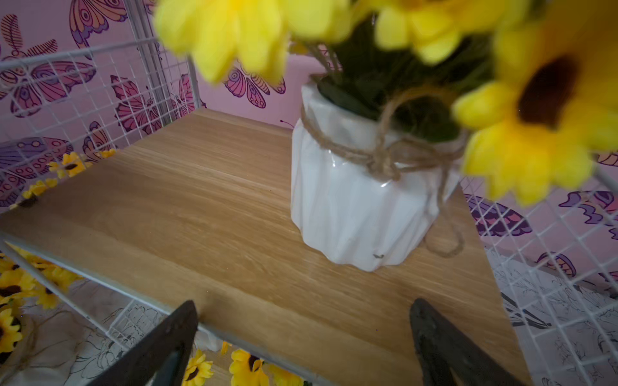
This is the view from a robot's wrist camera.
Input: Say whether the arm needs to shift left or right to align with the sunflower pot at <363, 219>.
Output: right
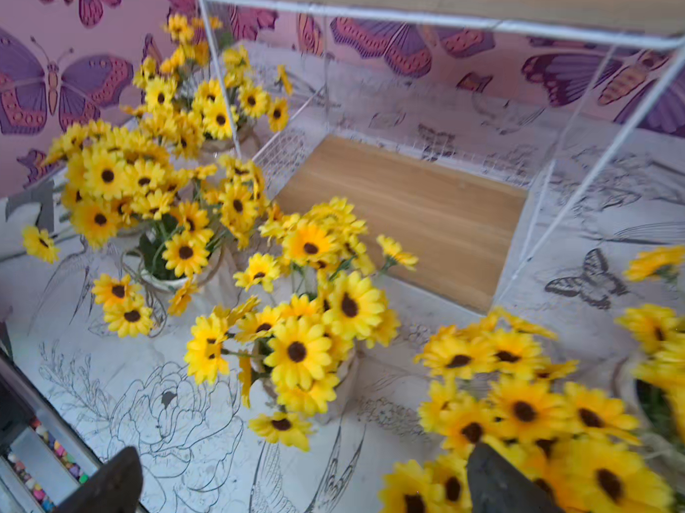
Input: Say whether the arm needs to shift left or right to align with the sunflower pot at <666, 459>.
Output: right
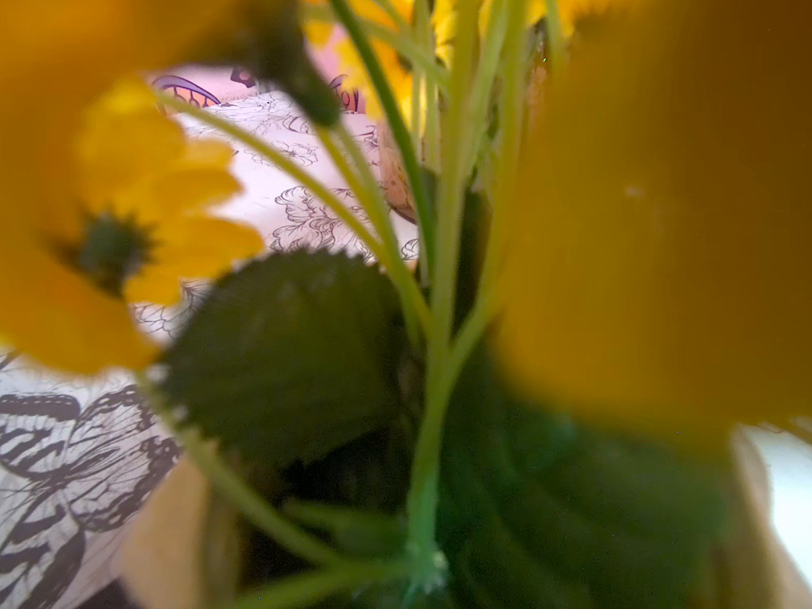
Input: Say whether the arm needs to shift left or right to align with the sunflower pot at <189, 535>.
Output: left
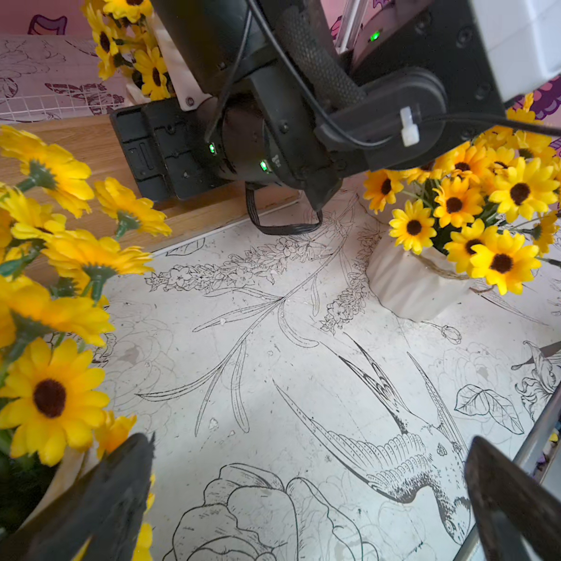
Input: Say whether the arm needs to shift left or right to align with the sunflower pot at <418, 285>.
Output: right
